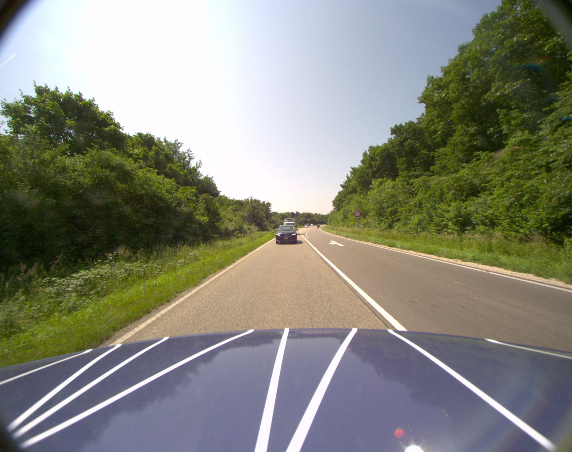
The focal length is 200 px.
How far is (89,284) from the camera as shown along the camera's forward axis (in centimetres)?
503

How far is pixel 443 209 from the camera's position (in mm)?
14209

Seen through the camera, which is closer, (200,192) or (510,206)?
(510,206)

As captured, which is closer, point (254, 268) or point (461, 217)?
point (254, 268)

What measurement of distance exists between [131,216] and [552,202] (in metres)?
18.9

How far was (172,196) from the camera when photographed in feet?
50.2

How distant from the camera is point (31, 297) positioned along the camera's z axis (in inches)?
181

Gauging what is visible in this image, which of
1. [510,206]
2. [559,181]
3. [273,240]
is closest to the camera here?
[559,181]

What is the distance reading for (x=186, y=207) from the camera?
49.5 feet

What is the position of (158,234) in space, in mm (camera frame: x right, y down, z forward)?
(-7687, 381, 12034)

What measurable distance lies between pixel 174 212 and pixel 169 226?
2091 mm

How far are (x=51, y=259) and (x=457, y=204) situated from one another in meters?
21.3

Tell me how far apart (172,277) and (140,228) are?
4739 millimetres

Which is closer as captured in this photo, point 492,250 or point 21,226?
point 21,226

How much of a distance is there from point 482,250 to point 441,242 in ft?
8.85

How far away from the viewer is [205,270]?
24.2 ft

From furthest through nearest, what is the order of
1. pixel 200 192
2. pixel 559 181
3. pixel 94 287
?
pixel 200 192 > pixel 559 181 > pixel 94 287

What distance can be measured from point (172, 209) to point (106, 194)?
10.7ft

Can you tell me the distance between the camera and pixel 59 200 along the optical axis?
675 centimetres

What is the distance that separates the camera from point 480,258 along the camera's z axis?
739 centimetres

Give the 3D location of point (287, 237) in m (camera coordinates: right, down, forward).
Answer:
(0.05, 0.85, 18.61)

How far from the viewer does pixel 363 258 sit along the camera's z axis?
9.53 meters

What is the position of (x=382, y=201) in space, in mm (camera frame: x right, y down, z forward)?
(11717, -3240, 24630)
